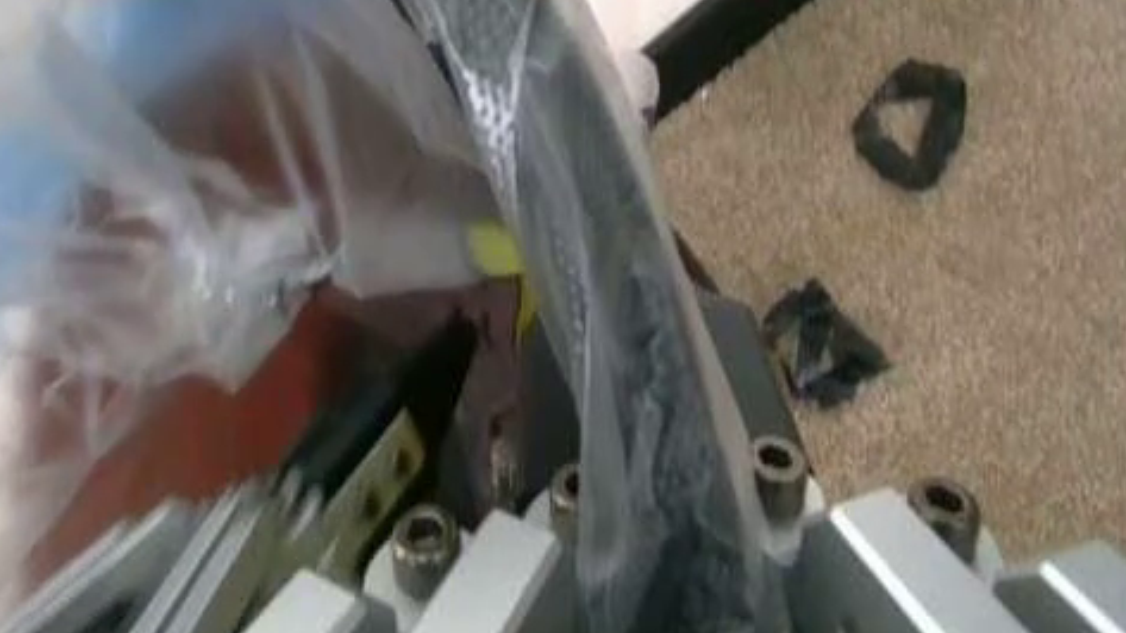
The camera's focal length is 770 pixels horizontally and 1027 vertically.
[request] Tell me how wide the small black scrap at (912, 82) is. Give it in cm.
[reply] It's about 5.5 cm across.
